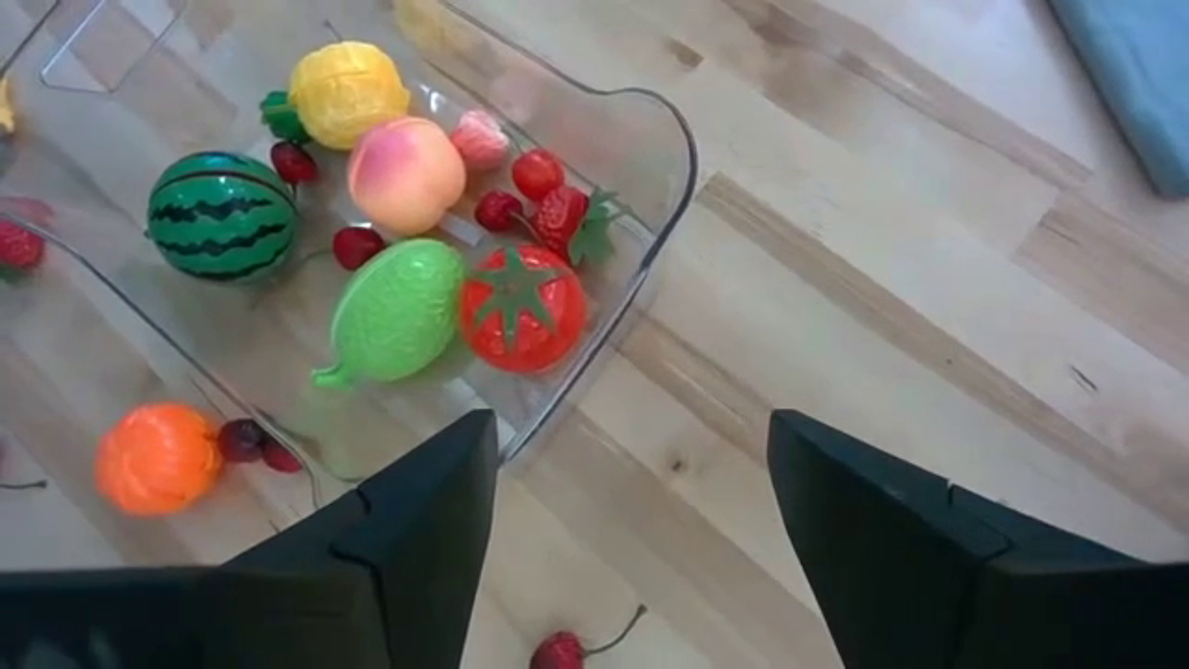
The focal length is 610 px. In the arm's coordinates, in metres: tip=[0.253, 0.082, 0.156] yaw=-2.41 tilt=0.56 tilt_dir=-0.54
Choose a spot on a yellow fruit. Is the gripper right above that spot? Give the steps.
Yellow fruit: pixel (348, 93)
Spot straight below the gripper: (685, 438)
Offset right in the image ≈ -0.149 m
Offset up in the image ≈ 0.157 m
Image right, in the arm's axes = (cos(yaw), sin(yaw)) = (cos(-2.41), sin(-2.41)) = (-0.744, -0.668)
Image up, in the arm's axes = (-sin(yaw), cos(yaw)) = (0.668, -0.744)
Move = offset right × image right + offset up × image up = -0.149 × (-0.744, -0.668) + 0.157 × (0.668, -0.744) = (0.216, -0.017) m
New position = tip + move = (0.253, 0.082) + (0.216, -0.017) = (0.469, 0.065) m
Length of the move = √(0.216² + (-0.017)²) = 0.217 m
Lined up (within 0.02 m)? 0.217 ≥ 0.02, so no
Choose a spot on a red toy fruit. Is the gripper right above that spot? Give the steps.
Red toy fruit: pixel (539, 173)
Spot straight below the gripper: (685, 438)
Offset right in the image ≈ -0.063 m
Offset up in the image ≈ 0.121 m
Image right, in the arm's axes = (cos(yaw), sin(yaw)) = (cos(-2.41), sin(-2.41)) = (-0.744, -0.668)
Image up, in the arm's axes = (-sin(yaw), cos(yaw)) = (0.668, -0.744)
Move = offset right × image right + offset up × image up = -0.063 × (-0.744, -0.668) + 0.121 × (0.668, -0.744) = (0.128, -0.048) m
New position = tip + move = (0.253, 0.082) + (0.128, -0.048) = (0.381, 0.034) m
Length of the move = √(0.128² + (-0.048)²) = 0.137 m
Lined up (within 0.02 m)? 0.137 ≥ 0.02, so no
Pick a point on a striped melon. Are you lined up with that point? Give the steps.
Striped melon: pixel (220, 203)
Spot straight below the gripper: (685, 438)
Offset right in the image ≈ -0.199 m
Offset up in the image ≈ 0.101 m
Image right, in the arm's axes = (cos(yaw), sin(yaw)) = (cos(-2.41), sin(-2.41)) = (-0.744, -0.668)
Image up, in the arm's axes = (-sin(yaw), cos(yaw)) = (0.668, -0.744)
Move = offset right × image right + offset up × image up = -0.199 × (-0.744, -0.668) + 0.101 × (0.668, -0.744) = (0.216, 0.058) m
New position = tip + move = (0.253, 0.082) + (0.216, 0.058) = (0.469, 0.140) m
Length of the move = √(0.216² + 0.058²) = 0.224 m
Lined up (within 0.02 m)? 0.224 ≥ 0.02, so no
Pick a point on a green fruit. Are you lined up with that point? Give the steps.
Green fruit: pixel (394, 326)
Spot straight below the gripper: (685, 438)
Offset right in the image ≈ -0.119 m
Offset up in the image ≈ 0.046 m
Image right, in the arm's axes = (cos(yaw), sin(yaw)) = (cos(-2.41), sin(-2.41)) = (-0.744, -0.668)
Image up, in the arm's axes = (-sin(yaw), cos(yaw)) = (0.668, -0.744)
Move = offset right × image right + offset up × image up = -0.119 × (-0.744, -0.668) + 0.046 × (0.668, -0.744) = (0.119, 0.045) m
New position = tip + move = (0.253, 0.082) + (0.119, 0.045) = (0.372, 0.127) m
Length of the move = √(0.119² + 0.045²) = 0.127 m
Lined up (within 0.02 m)? 0.127 ≥ 0.02, so no
